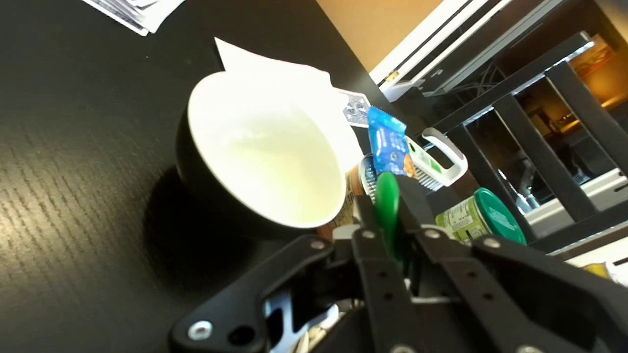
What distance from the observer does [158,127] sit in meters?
0.26

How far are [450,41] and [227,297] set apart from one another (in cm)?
296.7

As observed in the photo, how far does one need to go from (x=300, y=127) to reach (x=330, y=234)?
0.09 meters

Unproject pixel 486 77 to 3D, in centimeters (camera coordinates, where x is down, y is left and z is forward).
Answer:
(-143.1, -238.2, 505.1)

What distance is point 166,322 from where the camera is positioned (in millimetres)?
190

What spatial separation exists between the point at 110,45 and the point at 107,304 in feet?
0.63

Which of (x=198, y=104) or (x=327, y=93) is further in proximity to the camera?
(x=327, y=93)

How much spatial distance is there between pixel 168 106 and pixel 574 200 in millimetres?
889

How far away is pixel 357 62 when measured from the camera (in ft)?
1.96

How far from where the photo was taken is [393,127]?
13.23 inches

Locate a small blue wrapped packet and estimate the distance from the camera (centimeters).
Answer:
(387, 142), 31.5 centimeters

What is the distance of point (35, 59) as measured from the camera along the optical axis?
0.22m

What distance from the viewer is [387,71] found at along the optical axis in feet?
7.61

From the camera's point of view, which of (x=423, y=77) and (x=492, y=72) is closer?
(x=423, y=77)

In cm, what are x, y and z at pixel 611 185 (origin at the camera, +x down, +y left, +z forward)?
(4.8, -215.9, 264.1)

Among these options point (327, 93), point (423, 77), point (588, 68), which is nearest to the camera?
point (327, 93)

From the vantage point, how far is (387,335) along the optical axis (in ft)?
0.24

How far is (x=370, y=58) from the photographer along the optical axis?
7.688 ft
